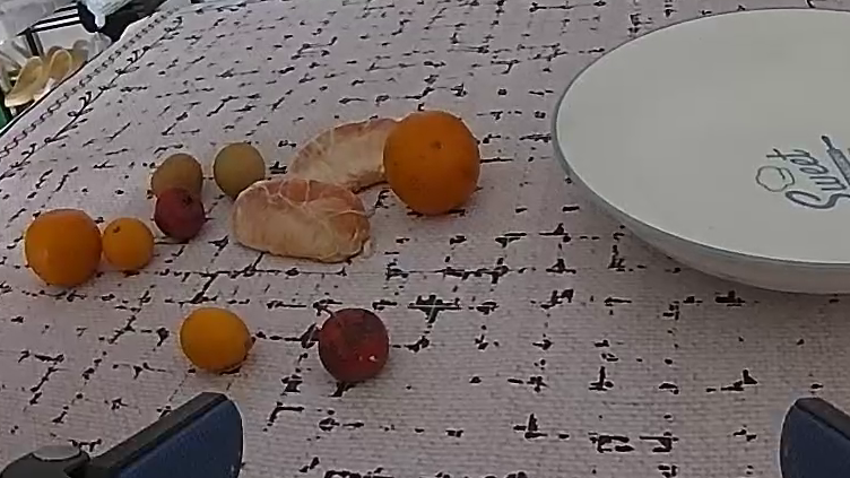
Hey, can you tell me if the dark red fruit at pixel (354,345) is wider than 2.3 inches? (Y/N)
N
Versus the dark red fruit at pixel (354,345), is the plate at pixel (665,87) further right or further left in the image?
right
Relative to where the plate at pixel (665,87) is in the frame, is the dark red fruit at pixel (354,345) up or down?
down
